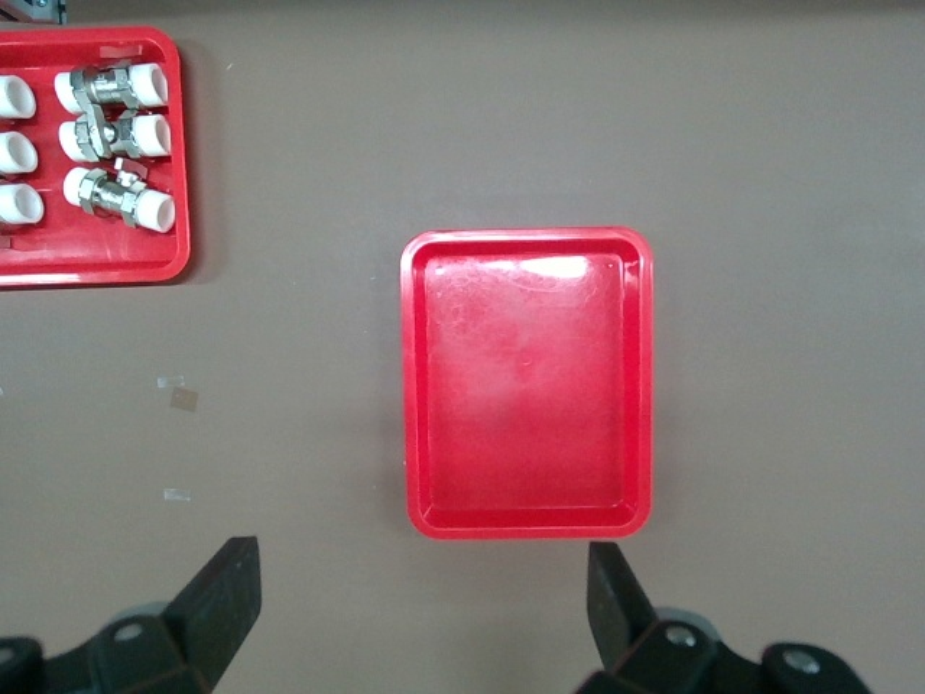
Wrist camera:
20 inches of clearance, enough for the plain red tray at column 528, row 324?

Yep.

